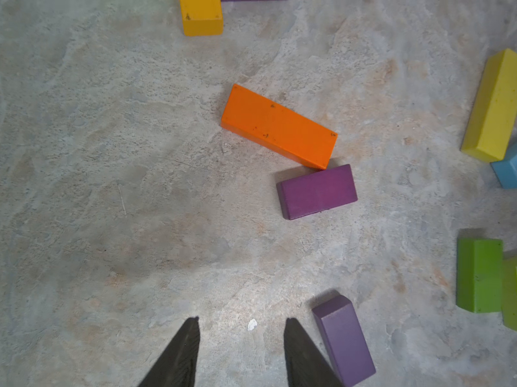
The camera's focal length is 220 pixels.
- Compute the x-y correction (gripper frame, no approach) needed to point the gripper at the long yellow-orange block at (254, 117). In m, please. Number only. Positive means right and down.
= +0.009, -0.069
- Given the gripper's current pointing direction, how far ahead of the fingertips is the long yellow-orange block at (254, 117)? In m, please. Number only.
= 0.107
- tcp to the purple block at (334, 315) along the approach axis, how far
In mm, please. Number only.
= 51
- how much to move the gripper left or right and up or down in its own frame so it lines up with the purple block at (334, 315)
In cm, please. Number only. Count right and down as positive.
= +7.1, +6.0
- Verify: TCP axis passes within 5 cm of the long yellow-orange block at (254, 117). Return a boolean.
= False
